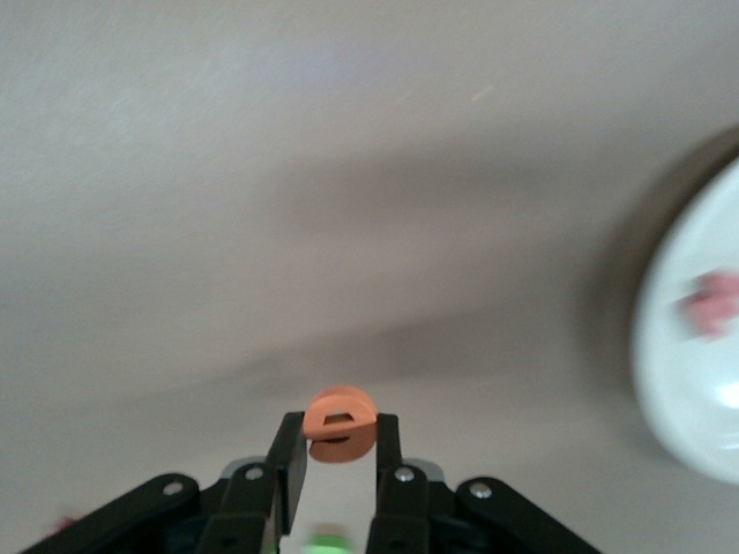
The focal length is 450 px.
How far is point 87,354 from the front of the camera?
217 mm

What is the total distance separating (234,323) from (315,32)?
13.4 cm

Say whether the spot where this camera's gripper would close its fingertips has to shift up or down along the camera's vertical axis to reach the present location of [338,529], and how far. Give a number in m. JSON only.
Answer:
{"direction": "down", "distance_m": 0.088}

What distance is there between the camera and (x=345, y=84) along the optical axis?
0.611 feet

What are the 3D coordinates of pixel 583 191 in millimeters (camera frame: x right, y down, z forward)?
(98, -41, 206)

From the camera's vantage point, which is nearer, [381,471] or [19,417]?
[381,471]

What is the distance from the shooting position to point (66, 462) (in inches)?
9.27

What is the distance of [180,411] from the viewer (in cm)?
23.0

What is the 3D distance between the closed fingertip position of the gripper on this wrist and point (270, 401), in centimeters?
7.9

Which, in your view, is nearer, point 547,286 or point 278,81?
point 278,81

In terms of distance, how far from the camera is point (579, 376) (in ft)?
0.78

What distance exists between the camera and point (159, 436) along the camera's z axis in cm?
23.4

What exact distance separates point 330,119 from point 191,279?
0.10 m

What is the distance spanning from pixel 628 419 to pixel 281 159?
0.759 feet

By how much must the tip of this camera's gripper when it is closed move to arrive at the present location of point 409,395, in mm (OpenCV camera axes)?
(30, 2, 71)

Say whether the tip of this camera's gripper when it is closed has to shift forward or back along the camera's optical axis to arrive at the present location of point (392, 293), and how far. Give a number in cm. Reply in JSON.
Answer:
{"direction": "forward", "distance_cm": 5.3}

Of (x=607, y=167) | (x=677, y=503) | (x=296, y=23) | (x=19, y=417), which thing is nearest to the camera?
(x=296, y=23)

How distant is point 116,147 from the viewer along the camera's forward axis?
0.19m

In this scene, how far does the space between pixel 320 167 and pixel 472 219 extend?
7.4 cm

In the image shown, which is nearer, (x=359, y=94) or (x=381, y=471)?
(x=381, y=471)

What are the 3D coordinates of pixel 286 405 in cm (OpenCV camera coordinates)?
(-4.5, 6.6, 23.2)

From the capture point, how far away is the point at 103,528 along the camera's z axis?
0.10m

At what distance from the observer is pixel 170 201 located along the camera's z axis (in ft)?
0.65

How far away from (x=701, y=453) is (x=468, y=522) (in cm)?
20.4

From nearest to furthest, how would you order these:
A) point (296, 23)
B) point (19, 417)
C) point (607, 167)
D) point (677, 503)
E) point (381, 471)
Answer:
point (381, 471), point (296, 23), point (607, 167), point (19, 417), point (677, 503)

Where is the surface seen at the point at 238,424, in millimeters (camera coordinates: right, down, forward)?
(-70, 76, 234)

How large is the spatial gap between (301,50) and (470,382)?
0.18 metres
